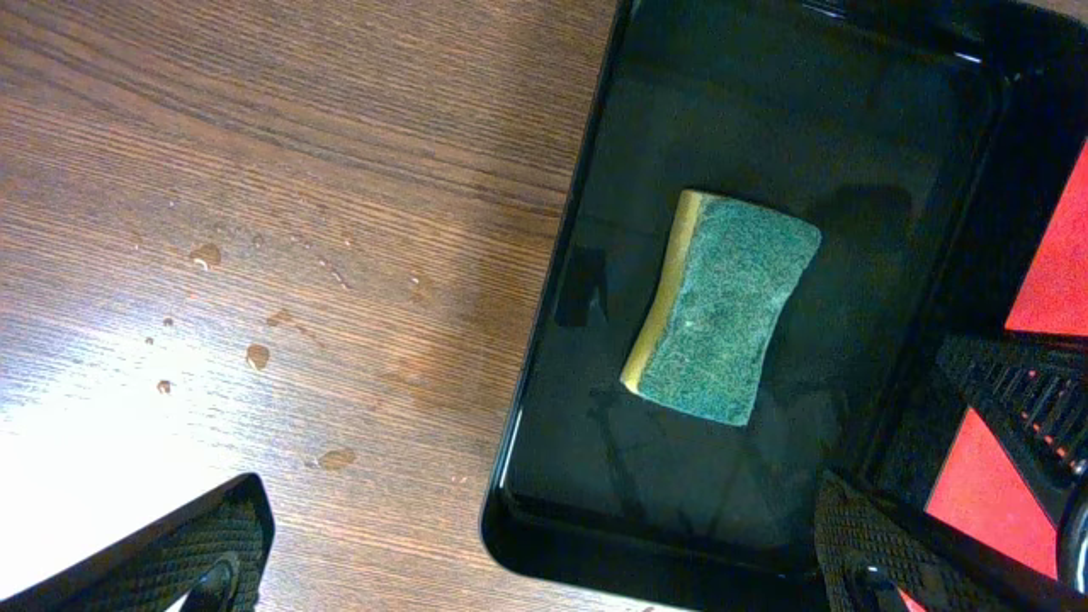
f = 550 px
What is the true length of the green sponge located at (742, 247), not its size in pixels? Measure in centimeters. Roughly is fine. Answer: 9
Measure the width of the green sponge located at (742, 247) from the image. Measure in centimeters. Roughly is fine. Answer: 5
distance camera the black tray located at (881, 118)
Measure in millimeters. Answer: 248
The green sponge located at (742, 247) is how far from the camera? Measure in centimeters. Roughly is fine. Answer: 23
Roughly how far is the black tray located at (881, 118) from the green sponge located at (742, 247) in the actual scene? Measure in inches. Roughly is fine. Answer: 4
